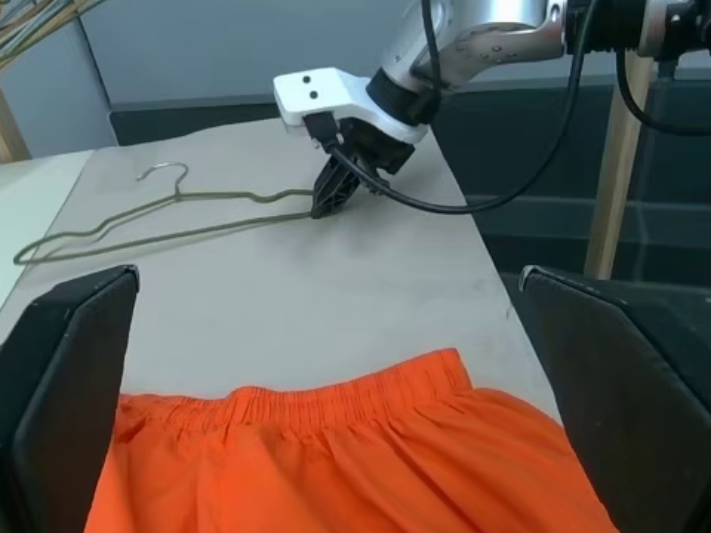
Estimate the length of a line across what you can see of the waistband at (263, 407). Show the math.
Physical span ≈ 17.3 cm
Edge pixels: (153, 423), (468, 378)
Apparent span = √((468 − 153)² + (423 − 378)²) = 318 px
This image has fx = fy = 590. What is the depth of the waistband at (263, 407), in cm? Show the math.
Distance from the camera = focal length × physical span ÷ apparent span = 590 × 17.3 ÷ 318 = 32.1 cm
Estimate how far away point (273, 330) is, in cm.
39.9
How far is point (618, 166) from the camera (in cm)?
66.5
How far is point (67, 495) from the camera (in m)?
0.072
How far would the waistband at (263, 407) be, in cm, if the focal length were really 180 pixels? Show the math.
Distance from the camera = focal length × physical span ÷ apparent span = 180 × 17.3 ÷ 318 = 9.8 cm
